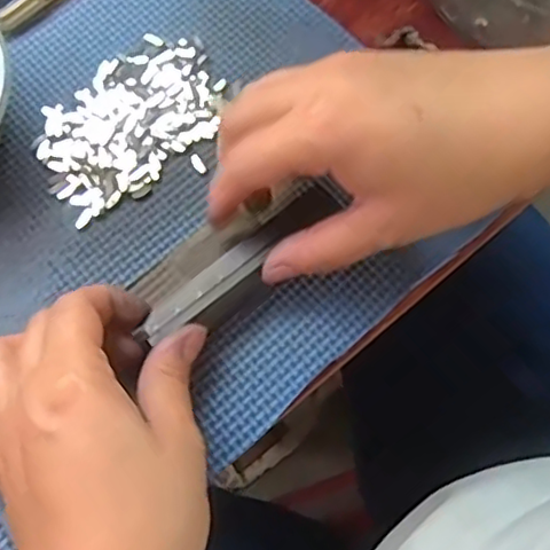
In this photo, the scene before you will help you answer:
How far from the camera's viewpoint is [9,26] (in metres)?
0.343

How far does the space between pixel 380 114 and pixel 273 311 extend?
4.08 inches

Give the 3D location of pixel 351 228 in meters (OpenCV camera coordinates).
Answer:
(0.028, -0.018, 0.267)

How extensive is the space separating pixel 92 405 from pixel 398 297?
148 millimetres

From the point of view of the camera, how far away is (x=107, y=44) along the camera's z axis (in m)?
0.346

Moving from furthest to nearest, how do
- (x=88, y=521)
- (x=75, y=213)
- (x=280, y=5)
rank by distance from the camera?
1. (x=280, y=5)
2. (x=75, y=213)
3. (x=88, y=521)

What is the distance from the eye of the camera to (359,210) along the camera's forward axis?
264 millimetres

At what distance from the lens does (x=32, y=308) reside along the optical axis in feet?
0.987

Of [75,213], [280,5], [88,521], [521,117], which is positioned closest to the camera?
[88,521]

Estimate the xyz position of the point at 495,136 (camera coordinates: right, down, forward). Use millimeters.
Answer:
(73, -46, 239)

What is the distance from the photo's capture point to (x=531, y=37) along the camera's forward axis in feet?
1.150

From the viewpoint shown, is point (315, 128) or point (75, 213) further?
point (75, 213)

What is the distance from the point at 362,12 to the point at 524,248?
0.582 feet

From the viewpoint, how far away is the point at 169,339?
0.277 m

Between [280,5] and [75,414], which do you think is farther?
[280,5]

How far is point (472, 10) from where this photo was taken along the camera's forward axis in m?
0.356

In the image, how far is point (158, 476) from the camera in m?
0.226

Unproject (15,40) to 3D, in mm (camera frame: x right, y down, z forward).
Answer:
(-136, -123, 347)

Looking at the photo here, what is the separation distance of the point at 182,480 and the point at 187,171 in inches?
5.89

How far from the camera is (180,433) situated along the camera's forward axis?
24.6cm

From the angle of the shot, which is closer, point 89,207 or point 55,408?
point 55,408

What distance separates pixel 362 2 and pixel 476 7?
59mm

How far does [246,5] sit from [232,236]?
13.0 centimetres
